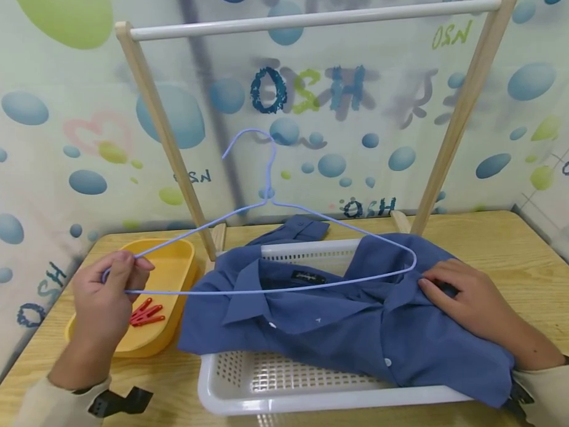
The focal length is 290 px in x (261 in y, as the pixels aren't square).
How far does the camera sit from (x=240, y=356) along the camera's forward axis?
1.442 feet

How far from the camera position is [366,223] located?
715 millimetres

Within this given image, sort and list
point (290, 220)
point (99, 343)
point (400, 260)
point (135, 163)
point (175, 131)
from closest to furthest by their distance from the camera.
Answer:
1. point (99, 343)
2. point (400, 260)
3. point (175, 131)
4. point (135, 163)
5. point (290, 220)

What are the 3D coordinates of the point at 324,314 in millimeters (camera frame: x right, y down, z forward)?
(52, 147, 382)

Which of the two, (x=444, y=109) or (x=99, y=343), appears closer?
(x=99, y=343)

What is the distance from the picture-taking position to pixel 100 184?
2.037ft

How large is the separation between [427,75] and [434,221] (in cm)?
37.3

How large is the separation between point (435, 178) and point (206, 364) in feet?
1.52

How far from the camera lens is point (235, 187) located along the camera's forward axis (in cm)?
63.3

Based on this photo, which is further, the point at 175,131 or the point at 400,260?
the point at 175,131

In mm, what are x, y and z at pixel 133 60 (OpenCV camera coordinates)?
(-173, -195, 337)

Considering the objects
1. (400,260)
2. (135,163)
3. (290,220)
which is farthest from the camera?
(290,220)

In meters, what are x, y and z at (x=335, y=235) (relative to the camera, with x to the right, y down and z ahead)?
(0.116, 0.056, 0.660)

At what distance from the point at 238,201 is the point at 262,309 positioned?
1.050ft

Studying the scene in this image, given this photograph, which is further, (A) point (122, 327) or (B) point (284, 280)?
(B) point (284, 280)

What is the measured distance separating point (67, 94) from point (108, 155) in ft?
0.42

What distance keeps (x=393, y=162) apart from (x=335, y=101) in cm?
19.7

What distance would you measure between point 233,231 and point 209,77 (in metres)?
0.37

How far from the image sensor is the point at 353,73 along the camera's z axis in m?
0.49

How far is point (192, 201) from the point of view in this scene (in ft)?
1.63

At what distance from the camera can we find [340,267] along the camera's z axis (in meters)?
0.51

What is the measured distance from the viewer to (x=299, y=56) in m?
0.48

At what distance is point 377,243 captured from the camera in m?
0.49
